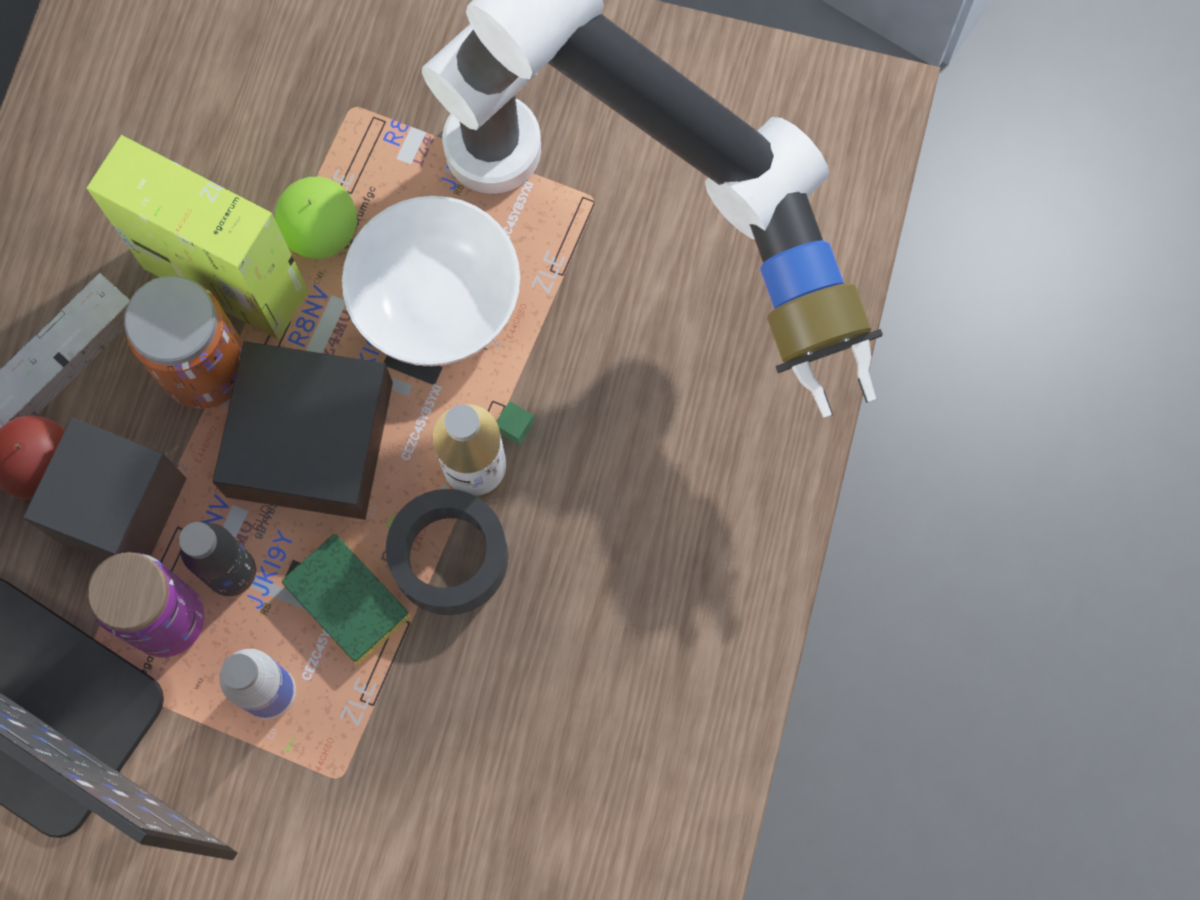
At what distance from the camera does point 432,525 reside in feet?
5.785

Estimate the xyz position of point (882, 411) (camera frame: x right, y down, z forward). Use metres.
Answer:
(0.376, -0.051, 2.453)

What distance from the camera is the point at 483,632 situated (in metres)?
1.738

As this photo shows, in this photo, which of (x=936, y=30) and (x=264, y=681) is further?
(x=936, y=30)

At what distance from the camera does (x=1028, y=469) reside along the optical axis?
7.980 ft

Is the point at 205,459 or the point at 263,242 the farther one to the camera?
the point at 205,459

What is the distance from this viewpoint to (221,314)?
1.680 m

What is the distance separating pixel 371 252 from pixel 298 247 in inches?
2.80

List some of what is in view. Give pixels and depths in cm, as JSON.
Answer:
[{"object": "box", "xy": [200, 235], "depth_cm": 161.7}]

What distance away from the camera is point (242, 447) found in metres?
1.715

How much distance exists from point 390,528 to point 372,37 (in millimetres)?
529

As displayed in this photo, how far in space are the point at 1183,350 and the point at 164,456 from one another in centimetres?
142.5

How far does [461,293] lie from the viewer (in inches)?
71.56

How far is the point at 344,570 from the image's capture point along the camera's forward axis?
5.664ft

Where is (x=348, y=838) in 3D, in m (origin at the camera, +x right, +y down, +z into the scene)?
(-0.231, 0.356, 1.691)

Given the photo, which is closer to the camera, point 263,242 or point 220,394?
point 263,242

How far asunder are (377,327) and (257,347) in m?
0.121

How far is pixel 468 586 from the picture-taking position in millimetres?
1700
